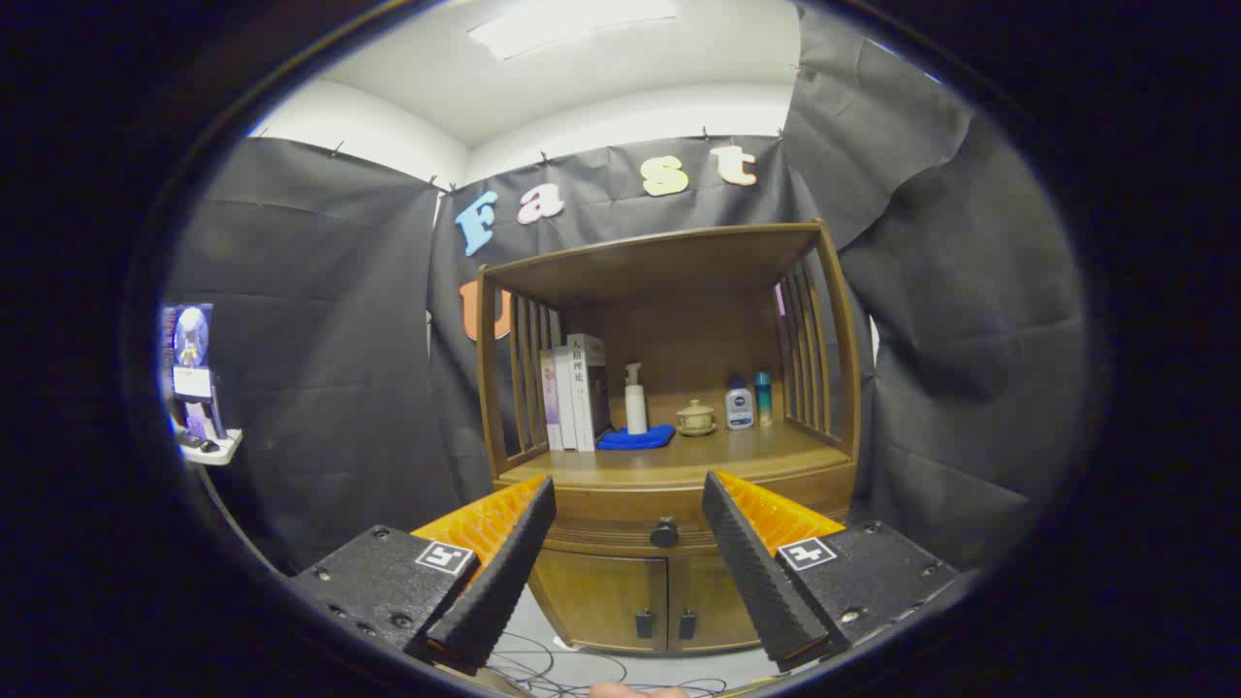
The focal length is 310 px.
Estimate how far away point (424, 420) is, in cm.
102.8
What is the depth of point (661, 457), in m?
0.528
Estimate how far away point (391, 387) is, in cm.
91.9
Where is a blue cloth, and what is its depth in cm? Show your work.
Position in the image: (618, 439)
Opposite edges: (599, 443), (673, 434)
Apparent size = √((673 − 599)² + (443 − 434)²) = 75 px
True size ≈ 15.6 cm
Distance = focal length × true size ÷ apparent size = 310 × 15.6 ÷ 75 = 64.5 cm
